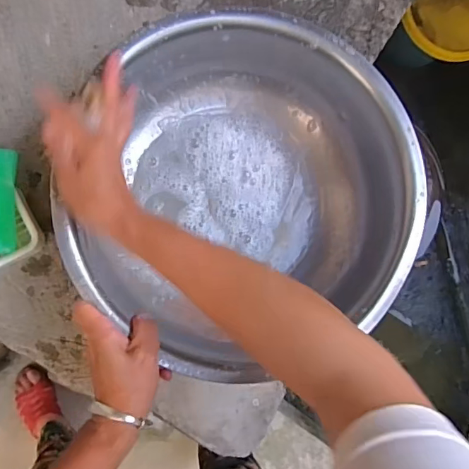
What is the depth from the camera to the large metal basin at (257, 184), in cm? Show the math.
Edges: (52, 196), (429, 196)
Actual size across the line of sight ≈ 40.5 cm
Apparent size = 429 - 52 = 377 px
Focal length ≈ 470 px
Depth = focal length × actual size / apparent size = 470 × 40.5 / 377 = 50.5 cm
